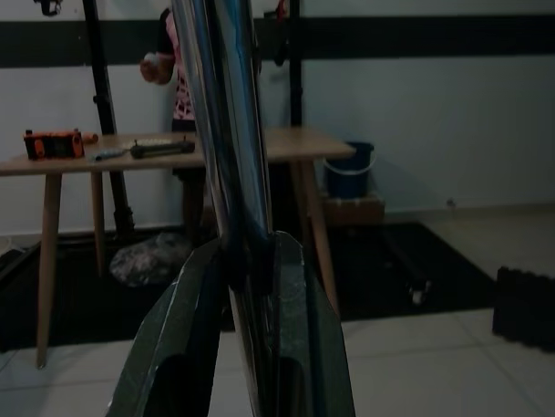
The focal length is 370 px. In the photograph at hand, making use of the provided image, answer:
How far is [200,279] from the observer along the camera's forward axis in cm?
8.5

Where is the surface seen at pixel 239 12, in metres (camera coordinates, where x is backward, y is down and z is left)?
(-0.079, -0.043, 0.008)

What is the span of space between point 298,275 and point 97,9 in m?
2.22

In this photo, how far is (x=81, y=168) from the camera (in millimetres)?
1130

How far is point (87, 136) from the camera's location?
1.38 meters

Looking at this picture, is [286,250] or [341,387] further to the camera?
[286,250]

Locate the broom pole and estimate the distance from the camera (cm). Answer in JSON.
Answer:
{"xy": [222, 150], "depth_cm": 8.7}

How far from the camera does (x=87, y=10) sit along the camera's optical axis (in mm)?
1634

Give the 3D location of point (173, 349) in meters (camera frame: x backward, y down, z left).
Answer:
(-0.066, 0.026, 0.019)

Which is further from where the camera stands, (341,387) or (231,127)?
(231,127)

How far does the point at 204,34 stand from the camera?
79mm

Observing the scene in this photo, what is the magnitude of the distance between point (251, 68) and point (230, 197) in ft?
0.10

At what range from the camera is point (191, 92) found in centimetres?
8.6

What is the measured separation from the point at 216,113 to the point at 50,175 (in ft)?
4.38

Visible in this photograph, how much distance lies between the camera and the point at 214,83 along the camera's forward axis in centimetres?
8.3

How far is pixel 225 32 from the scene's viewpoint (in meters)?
0.08
